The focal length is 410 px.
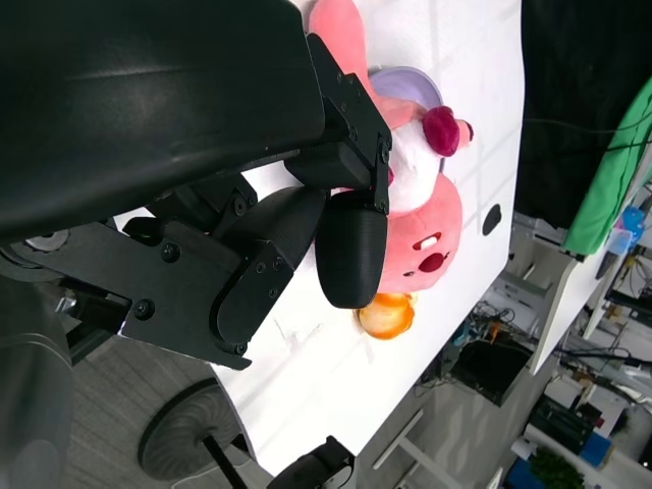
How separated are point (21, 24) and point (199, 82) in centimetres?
2.3

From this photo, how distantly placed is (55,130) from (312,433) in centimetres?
57.2

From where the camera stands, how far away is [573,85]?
81.5 centimetres

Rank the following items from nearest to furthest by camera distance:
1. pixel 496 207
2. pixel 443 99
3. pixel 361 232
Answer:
pixel 361 232, pixel 443 99, pixel 496 207

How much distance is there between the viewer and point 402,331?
521mm

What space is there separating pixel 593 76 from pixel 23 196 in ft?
3.205

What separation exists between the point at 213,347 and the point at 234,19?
0.234 ft

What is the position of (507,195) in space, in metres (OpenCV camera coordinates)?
(0.318, -0.090, 0.727)

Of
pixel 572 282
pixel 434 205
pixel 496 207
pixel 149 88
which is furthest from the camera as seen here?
pixel 572 282

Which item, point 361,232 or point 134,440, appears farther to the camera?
point 134,440

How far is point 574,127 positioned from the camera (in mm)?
851

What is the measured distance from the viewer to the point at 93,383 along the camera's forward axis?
1.094m

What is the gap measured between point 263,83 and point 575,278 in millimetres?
1383

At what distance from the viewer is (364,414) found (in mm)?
659

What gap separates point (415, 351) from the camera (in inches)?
27.90

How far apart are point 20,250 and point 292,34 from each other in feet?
0.205

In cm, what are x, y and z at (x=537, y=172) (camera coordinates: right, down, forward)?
(49.9, -17.5, 97.4)

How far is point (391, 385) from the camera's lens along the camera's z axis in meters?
0.695

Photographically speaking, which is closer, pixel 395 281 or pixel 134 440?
pixel 395 281

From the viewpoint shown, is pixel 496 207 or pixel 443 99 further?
pixel 496 207

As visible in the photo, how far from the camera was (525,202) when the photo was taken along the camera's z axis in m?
1.052

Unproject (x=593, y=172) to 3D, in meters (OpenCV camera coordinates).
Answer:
(0.577, -0.159, 0.882)

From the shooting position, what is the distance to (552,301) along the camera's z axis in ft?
4.096
